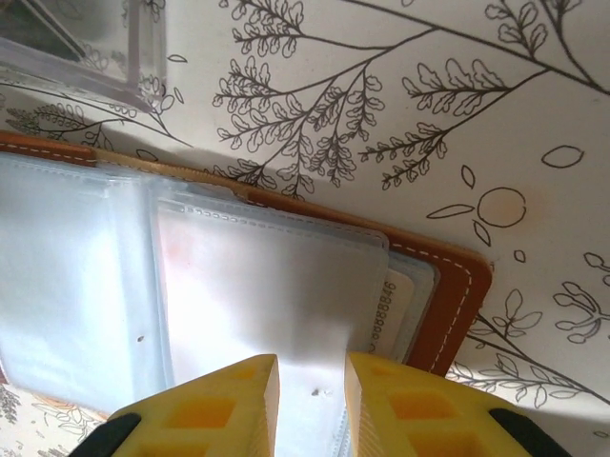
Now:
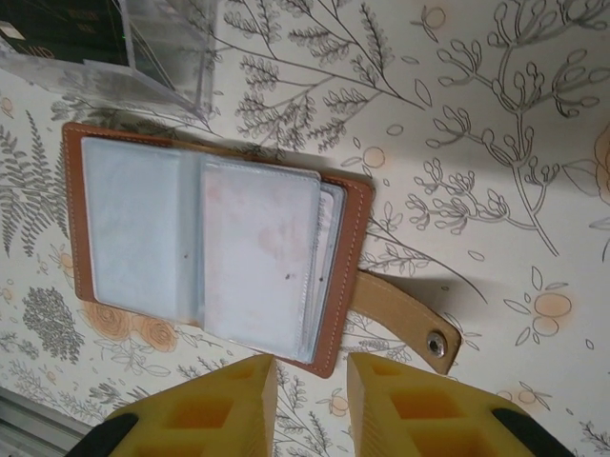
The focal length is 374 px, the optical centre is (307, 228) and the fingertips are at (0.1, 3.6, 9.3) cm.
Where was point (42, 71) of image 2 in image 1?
out of view
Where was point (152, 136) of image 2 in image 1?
[61, 142]
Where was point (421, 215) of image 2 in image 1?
[584, 320]
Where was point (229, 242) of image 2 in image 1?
[210, 330]
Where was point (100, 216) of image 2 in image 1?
out of view
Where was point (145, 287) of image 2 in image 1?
[79, 375]
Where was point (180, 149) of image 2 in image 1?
[112, 167]
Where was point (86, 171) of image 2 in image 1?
out of view
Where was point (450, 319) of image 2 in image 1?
out of view
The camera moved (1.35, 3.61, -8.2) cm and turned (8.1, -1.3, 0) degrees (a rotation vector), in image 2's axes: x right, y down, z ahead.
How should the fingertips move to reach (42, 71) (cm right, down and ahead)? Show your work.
In image 1: out of view, so can't triangulate
Depth by eye ≈ 16.9 cm
Right of the camera ≈ -12.2 cm
Down from the camera ≈ -7.2 cm
From the fingertips = (right, down, depth) − fingertips = (-12.2, -7.2, 16.9) − (0.1, 3.6, 9.3) = (-12.3, -10.8, 7.6) cm
Between the fingers? no
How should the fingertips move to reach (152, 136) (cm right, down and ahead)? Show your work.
In image 1: (61, 142)
Lens distortion: small
Without the rotation = (61, 142) rotated by (-8.1, 1.3, 0) degrees = (78, 197)
Disparity in x = 78 − 152 = -74 px
Pixels from centre = 78 − 307 = -229 px
Depth = (focal length × move right − pixels from centre × move ahead) / disparity = (374 × 1.35 − (-229) × (-8.2)) / (-74) = (504.9 − 1877.8) / (-74) = -1372.9 / (-74) = 18.6 cm
Right of the camera = (x − centre x) × depth / focal length = (152 − 307) × 18.6 / 374 = -7.7 cm
Down from the camera = (y − centre y) × depth / focal length = (136 − 228) × 18.6 / 374 = -4.6 cm
From the fingertips = (right, down, depth) − fingertips = (-7.7, -4.6, 18.6) − (0.1, 3.6, 9.3) = (-7.8, -8.2, 9.3) cm
Between the fingers? no
